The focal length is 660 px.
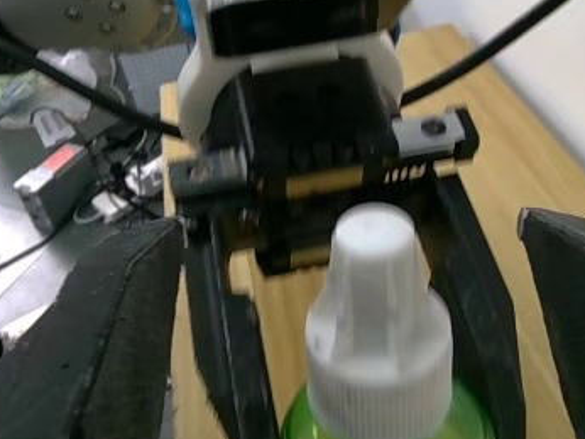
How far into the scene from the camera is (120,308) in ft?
0.245

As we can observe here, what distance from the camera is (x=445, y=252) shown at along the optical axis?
0.163 meters

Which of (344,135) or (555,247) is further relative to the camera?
(344,135)

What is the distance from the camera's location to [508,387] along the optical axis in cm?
13.9

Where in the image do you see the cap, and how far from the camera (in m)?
(381, 330), 0.106 m

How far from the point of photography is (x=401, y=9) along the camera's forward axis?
129mm

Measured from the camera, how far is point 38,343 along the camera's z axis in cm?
7.0

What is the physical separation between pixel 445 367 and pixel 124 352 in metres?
0.059

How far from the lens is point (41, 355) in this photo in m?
0.069

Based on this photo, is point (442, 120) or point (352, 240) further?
point (442, 120)

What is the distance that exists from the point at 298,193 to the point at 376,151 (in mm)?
21

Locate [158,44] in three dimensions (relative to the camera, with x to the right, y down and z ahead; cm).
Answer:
(-5.0, -6.5, 24.5)

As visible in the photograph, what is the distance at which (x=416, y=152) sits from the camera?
0.158 meters

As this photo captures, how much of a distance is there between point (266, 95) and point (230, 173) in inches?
0.87

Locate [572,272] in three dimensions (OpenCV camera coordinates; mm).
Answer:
(38, 7, 90)

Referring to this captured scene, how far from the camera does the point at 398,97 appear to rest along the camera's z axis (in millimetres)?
182

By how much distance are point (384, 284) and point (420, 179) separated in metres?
0.075

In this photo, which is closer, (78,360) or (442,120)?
(78,360)
